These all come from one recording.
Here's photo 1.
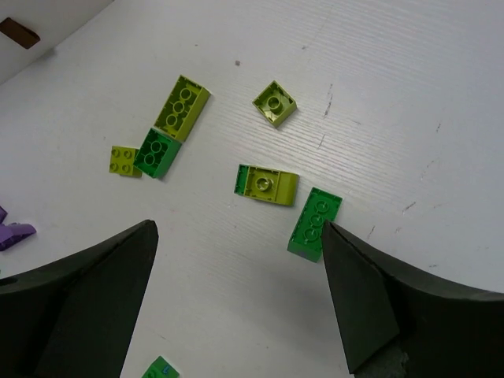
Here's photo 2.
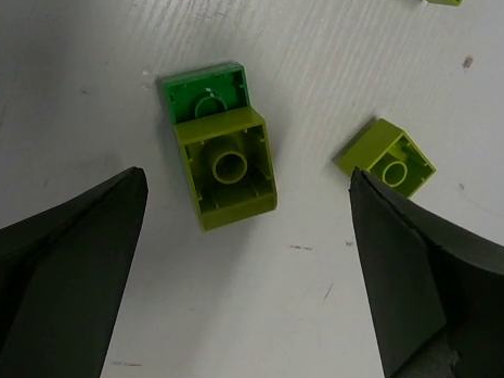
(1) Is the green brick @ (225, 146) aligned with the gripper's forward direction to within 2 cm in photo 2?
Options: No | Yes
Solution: Yes
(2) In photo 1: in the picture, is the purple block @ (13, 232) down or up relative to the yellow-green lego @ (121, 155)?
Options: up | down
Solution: down
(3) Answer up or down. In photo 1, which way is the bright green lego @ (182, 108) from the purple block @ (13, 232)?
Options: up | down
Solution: up
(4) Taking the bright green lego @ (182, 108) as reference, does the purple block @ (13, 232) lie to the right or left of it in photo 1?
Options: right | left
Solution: left
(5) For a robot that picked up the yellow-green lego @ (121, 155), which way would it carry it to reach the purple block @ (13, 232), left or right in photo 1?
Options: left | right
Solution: left
